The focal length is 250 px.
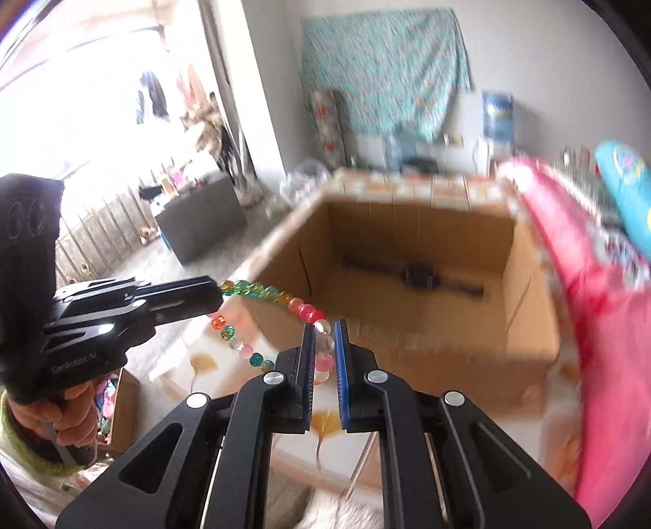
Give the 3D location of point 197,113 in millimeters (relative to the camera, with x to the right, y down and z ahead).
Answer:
(-1072, -1332, 1640)

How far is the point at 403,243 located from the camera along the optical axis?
0.411m

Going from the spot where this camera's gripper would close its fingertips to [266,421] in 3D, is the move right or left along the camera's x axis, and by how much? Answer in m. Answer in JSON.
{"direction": "left", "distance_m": 0.018}

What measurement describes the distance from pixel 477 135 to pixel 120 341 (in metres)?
2.260

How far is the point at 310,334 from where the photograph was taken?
0.111 m

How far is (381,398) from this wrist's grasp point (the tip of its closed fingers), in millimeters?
59

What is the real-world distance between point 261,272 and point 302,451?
0.692 feet

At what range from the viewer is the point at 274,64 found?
136.8 centimetres

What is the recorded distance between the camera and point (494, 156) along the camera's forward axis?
1.384 meters

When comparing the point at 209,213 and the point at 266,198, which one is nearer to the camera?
the point at 209,213

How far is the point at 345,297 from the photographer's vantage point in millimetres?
376

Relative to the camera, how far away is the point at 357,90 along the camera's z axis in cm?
164.8

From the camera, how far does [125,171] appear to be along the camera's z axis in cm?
169.2

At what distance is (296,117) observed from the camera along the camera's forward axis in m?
1.748

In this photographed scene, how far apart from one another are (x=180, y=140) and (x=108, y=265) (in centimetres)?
136.2

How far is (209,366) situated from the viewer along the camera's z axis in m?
0.315

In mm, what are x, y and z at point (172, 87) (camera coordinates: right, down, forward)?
(-1395, -1680, 1532)

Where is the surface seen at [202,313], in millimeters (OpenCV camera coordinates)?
(-77, 29, 145)

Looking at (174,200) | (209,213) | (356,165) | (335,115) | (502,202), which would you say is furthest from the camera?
(356,165)

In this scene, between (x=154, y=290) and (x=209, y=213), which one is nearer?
(x=154, y=290)

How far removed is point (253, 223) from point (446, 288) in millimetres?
1578

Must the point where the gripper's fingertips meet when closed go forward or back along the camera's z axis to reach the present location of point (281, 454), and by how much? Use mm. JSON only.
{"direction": "forward", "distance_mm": 85}

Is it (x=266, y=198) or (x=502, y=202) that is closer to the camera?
(x=502, y=202)

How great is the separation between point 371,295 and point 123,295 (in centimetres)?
31.6

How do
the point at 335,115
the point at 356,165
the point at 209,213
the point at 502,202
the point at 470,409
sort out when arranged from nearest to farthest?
the point at 470,409, the point at 502,202, the point at 209,213, the point at 335,115, the point at 356,165

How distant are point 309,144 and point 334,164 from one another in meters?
0.292

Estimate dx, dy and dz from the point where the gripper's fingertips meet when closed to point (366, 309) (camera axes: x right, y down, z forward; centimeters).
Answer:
(6.0, 2.0, 22.0)
